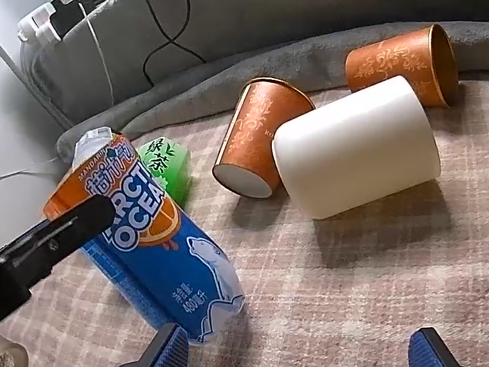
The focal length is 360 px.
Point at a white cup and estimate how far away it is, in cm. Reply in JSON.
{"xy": [363, 147], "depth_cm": 20.6}
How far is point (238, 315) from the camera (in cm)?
24.1
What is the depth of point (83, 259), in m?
0.365
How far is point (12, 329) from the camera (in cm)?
35.5
